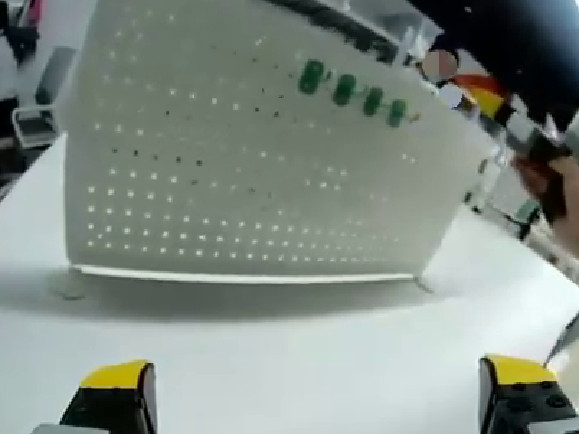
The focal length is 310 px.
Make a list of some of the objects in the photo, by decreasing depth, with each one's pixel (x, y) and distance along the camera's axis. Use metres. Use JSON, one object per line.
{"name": "green cylinder", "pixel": [398, 110], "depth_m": 0.430}
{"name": "green cylinder", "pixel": [375, 98], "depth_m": 0.402}
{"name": "green cylinder", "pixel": [346, 87], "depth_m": 0.375}
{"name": "green cylinder", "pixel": [311, 77], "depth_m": 0.347}

